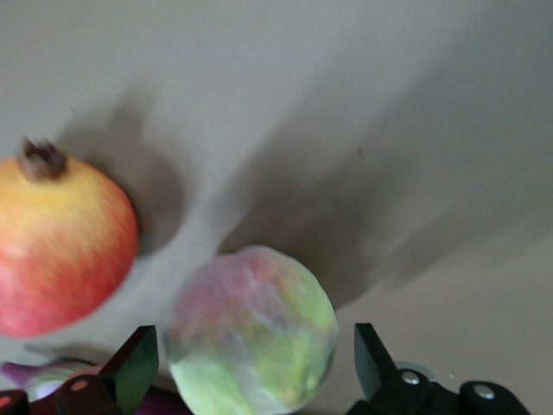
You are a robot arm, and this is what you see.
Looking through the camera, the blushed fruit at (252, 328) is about 5.0 inches away.
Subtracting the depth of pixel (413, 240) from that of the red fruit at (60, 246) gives -1.8 inches.
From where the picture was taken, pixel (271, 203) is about 6.6 inches away.
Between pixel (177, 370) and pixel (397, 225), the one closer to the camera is pixel (177, 370).
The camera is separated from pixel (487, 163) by 5.9 inches.
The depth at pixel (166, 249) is 7.2 inches.
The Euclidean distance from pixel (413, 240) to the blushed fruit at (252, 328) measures 3.6 inches.
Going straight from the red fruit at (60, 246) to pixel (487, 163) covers 7.1 inches.
